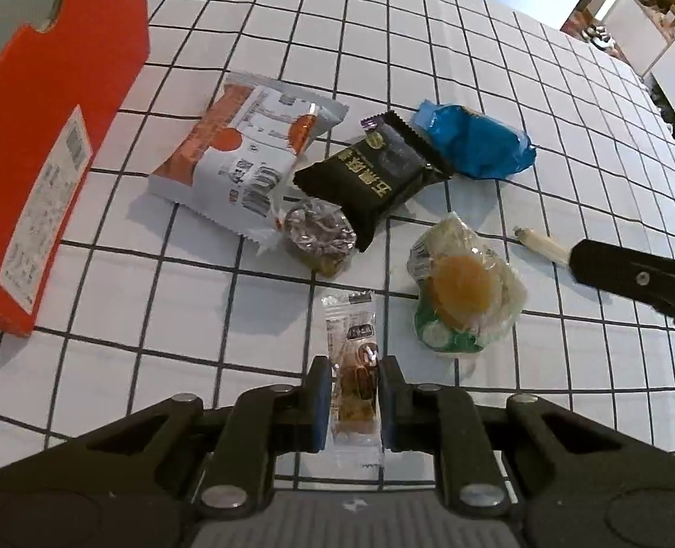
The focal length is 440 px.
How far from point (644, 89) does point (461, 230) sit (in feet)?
1.51

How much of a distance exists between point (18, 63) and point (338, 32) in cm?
25.1

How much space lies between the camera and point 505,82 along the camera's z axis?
1.079 feet

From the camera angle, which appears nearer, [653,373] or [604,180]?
[653,373]

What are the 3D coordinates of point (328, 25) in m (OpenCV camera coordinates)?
(-0.009, -0.196, 0.308)

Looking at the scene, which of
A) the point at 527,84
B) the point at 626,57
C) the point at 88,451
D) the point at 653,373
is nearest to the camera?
the point at 88,451

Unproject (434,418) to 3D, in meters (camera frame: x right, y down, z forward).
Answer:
(0.021, 0.032, 0.091)

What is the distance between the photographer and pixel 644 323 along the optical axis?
254 mm

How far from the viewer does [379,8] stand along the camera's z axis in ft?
1.10

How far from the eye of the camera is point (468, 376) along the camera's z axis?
0.691 feet

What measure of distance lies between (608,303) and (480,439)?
238 mm

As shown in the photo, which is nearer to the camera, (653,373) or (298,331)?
(298,331)

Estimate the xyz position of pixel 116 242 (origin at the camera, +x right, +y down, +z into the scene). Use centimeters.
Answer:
(-11.0, -1.5, 19.9)

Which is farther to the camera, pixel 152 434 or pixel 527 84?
pixel 527 84

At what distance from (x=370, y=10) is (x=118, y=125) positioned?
23.5 centimetres

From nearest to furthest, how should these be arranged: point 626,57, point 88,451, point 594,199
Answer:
point 88,451 → point 594,199 → point 626,57

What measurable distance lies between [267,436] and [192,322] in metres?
0.12

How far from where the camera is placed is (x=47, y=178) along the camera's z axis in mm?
164

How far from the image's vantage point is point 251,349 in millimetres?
194

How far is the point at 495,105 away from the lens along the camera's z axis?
31.0 cm

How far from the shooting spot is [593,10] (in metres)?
2.13

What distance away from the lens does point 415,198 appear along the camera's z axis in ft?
0.82

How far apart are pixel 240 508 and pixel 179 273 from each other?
159 mm
